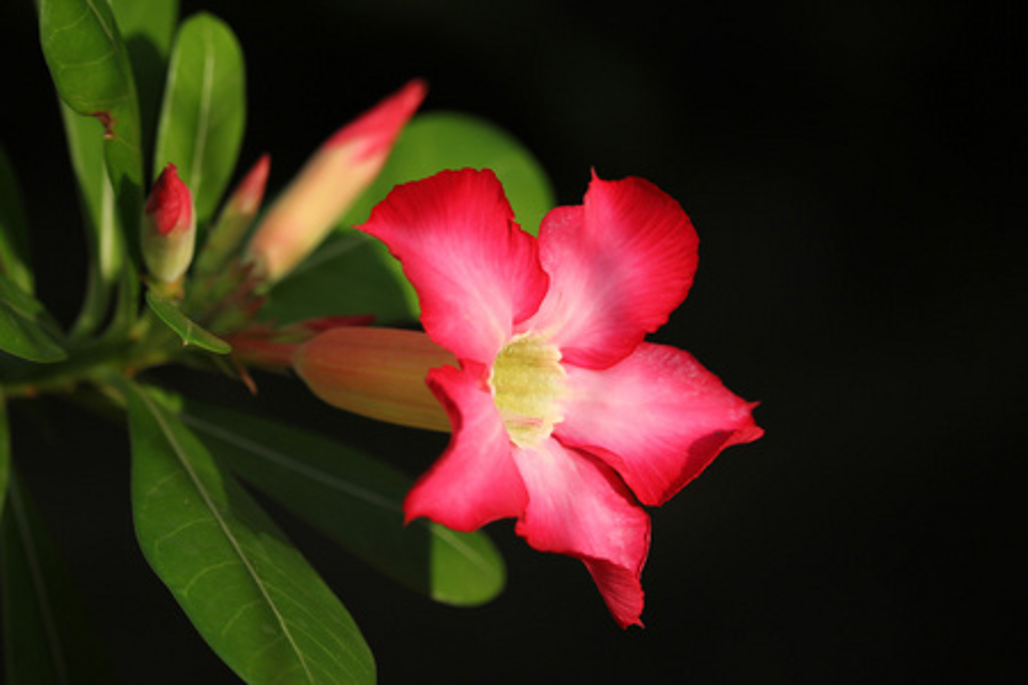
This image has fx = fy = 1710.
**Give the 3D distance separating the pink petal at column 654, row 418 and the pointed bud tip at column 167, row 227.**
6.3cm

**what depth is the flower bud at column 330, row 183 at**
24.1cm

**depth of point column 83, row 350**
23.0cm

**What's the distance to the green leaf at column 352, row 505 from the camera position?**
25.5cm

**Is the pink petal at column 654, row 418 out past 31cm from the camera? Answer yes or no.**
no

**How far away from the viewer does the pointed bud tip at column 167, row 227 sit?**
20.8cm

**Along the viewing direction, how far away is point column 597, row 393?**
20.8cm

